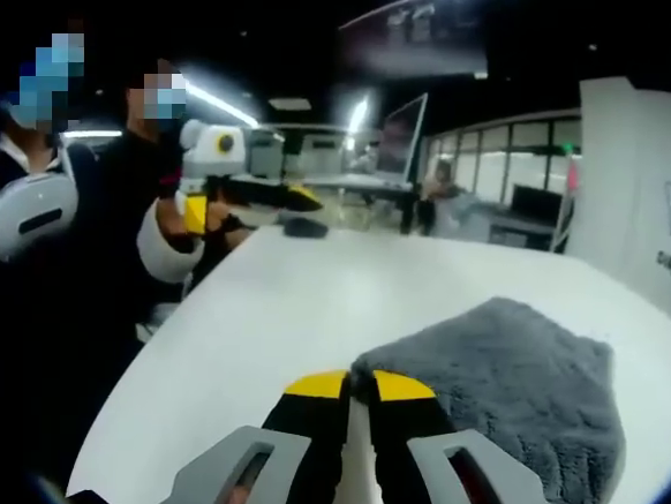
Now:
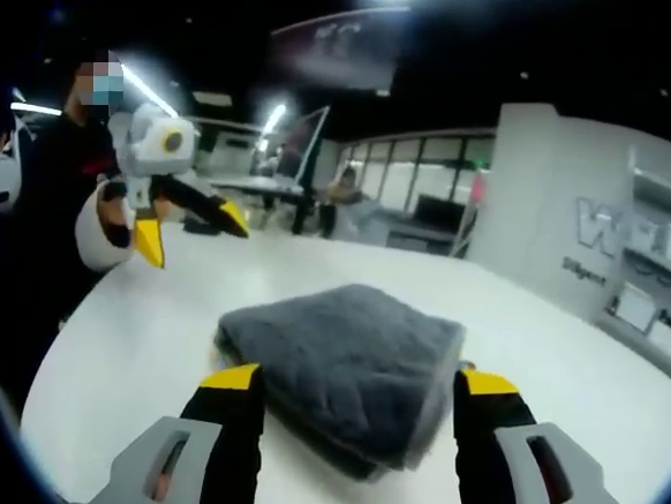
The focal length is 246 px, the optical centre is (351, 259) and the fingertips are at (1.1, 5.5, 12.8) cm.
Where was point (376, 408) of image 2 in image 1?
[571, 475]
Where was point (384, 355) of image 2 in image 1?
[564, 399]
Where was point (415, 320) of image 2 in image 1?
[569, 343]
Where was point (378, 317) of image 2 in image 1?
[536, 342]
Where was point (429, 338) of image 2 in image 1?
[589, 367]
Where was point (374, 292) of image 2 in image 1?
[521, 308]
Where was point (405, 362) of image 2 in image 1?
[583, 407]
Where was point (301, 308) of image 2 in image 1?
[457, 337]
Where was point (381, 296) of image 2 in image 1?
[529, 313]
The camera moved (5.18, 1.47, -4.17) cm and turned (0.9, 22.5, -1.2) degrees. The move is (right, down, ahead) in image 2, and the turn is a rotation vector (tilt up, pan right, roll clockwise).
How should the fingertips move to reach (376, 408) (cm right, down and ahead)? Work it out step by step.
Match in image 1: (571, 475)
Lens distortion: too large to triangulate
Depth: about 10.2 cm
Right of the camera: about 1.2 cm
Down from the camera: about 7.2 cm
From the fingertips = (right, down, depth) - fingertips = (1.2, 7.2, 10.2) - (1.1, 5.5, 12.8) = (0.1, 1.7, -2.6) cm
Between the fingers? maybe
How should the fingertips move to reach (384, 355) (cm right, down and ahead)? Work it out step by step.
Match in image 1: (564, 399)
Lens distortion: too large to triangulate
Depth: about 15.3 cm
Right of the camera: about 2.2 cm
Down from the camera: about 6.4 cm
From the fingertips = (right, down, depth) - fingertips = (2.2, 6.4, 15.3) - (1.1, 5.5, 12.8) = (1.1, 0.9, 2.5) cm
Between the fingers? no
